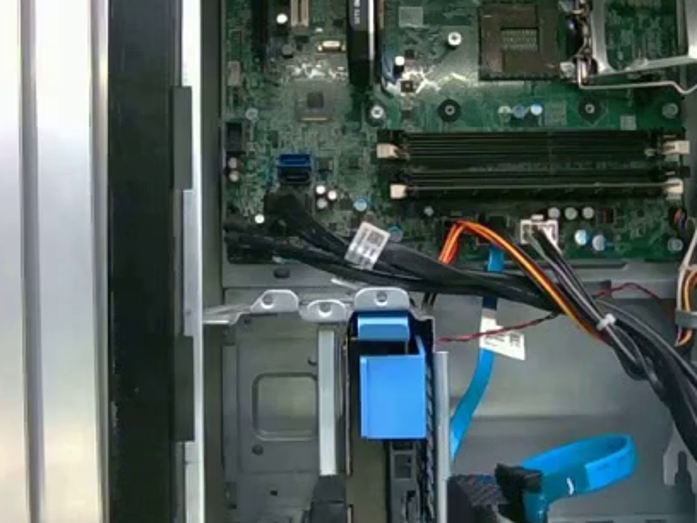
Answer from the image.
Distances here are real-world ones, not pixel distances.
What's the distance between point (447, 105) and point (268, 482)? 8.8 in
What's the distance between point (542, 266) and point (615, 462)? 5.3 in
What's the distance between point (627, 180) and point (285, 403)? 8.5 in
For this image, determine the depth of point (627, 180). 13.7 in
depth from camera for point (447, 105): 14.1 in
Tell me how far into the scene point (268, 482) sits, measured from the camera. 14.6 in
